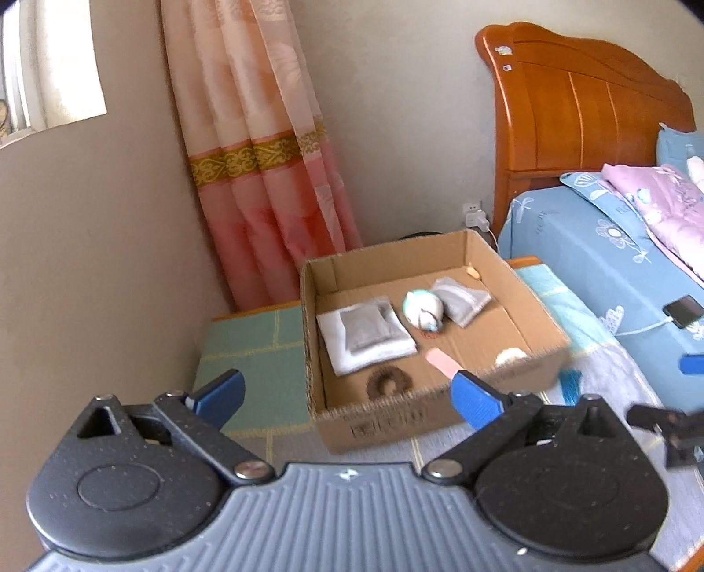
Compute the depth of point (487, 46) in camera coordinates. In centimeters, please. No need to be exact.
77 cm.
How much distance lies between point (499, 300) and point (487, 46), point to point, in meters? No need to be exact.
0.94 m.
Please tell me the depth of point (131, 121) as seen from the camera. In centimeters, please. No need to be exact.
36 cm.
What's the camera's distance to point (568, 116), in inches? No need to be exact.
34 in.
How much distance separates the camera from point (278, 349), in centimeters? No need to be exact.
42 cm.
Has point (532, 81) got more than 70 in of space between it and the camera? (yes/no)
No.
